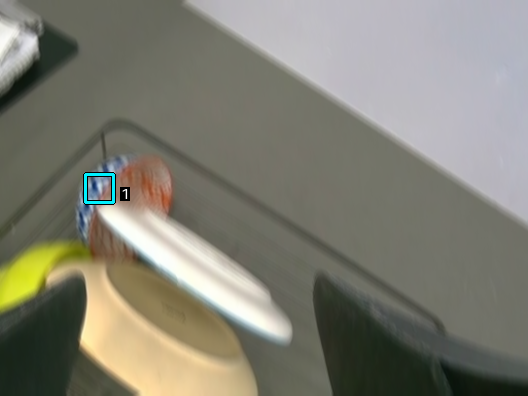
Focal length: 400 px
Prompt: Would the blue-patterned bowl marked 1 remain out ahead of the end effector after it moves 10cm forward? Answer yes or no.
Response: yes

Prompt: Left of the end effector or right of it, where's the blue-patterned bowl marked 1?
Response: left

